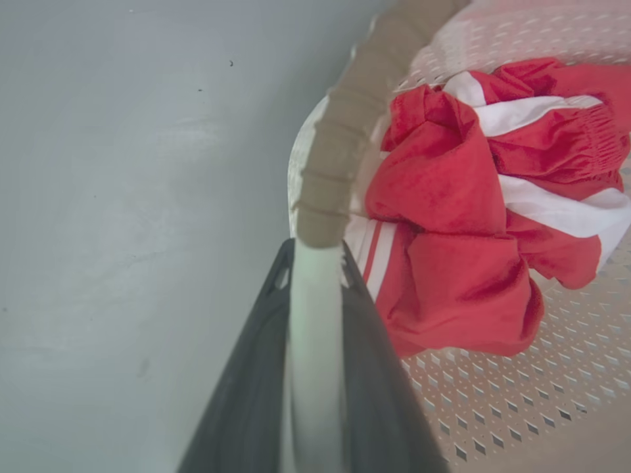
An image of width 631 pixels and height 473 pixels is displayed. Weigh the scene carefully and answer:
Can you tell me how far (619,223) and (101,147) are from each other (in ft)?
1.121

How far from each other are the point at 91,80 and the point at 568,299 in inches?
15.06

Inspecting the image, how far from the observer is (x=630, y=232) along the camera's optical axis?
0.790ft

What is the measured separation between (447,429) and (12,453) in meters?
0.341

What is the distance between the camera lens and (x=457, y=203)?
18.1 cm

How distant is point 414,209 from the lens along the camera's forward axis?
0.187 metres

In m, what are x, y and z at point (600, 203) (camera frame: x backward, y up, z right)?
(-0.197, 0.021, 0.183)

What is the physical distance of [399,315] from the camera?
19.7 centimetres

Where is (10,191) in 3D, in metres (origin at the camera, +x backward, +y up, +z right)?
(-0.201, 0.029, -0.195)

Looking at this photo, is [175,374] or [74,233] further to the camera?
[175,374]

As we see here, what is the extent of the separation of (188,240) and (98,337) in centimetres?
10.2

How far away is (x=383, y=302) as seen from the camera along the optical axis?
0.198m

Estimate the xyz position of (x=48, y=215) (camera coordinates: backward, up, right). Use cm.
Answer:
(-21.0, 1.4, -17.6)

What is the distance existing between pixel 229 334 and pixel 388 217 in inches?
6.17

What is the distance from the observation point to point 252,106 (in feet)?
0.690

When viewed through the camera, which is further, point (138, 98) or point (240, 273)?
point (240, 273)

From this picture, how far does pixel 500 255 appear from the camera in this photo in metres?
0.178

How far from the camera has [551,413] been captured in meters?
0.202

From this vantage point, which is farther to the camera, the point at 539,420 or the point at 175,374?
the point at 175,374

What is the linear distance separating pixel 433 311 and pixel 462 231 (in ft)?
0.159

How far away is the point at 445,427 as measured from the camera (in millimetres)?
200
